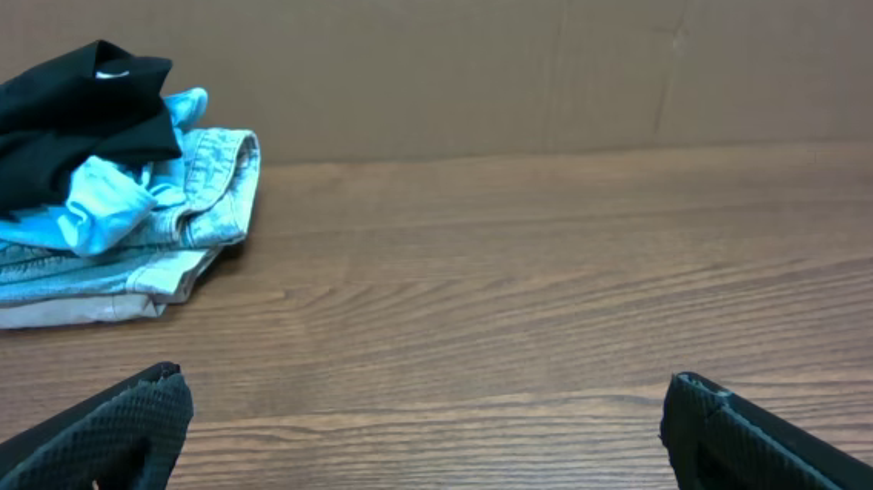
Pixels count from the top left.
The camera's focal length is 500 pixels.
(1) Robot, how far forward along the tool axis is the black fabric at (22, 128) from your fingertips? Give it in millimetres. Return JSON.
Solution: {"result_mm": 273}
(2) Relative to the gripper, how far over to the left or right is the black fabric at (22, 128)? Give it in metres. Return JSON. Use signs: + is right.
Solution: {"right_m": -0.291}
